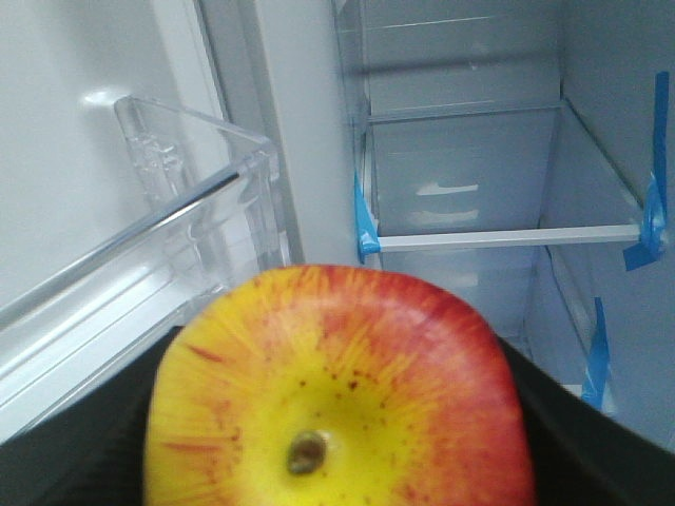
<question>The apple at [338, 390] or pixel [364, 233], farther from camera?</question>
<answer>Pixel [364, 233].</answer>
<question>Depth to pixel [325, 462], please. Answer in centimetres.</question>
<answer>8.0 cm.</answer>
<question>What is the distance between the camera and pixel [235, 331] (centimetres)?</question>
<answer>8.5 cm.</answer>
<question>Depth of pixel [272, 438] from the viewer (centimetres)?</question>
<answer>7.8 cm.</answer>
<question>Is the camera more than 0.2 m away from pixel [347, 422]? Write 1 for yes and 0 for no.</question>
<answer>0</answer>
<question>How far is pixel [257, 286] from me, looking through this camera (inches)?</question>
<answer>3.7 in.</answer>
